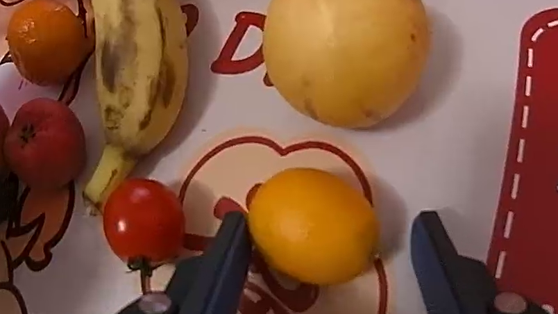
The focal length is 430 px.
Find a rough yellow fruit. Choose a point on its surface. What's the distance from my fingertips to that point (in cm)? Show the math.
Where the fingertips would meet: pixel (334, 228), depth ~ 12.9 cm
Rough yellow fruit: pixel (346, 30), depth ~ 10.9 cm
Ahead = object depth - fingertip depth = 10.9 - 12.9 = -2.0 cm
Right of the fingertips ~ 0.3 cm
Down from the fingertips ~ -5.8 cm
Distance = sqrt(ahead**2 + right**2 + down**2) = sqrt((-2.0)**2 + 0.3**2 + (-5.8)**2) = 6.1 cm
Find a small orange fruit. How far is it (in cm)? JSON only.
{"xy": [49, 45], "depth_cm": 14.6}
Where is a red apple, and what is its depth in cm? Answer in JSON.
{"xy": [45, 142], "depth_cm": 12.6}
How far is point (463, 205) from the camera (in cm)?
12.8
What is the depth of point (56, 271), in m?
0.128
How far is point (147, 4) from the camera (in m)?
0.142
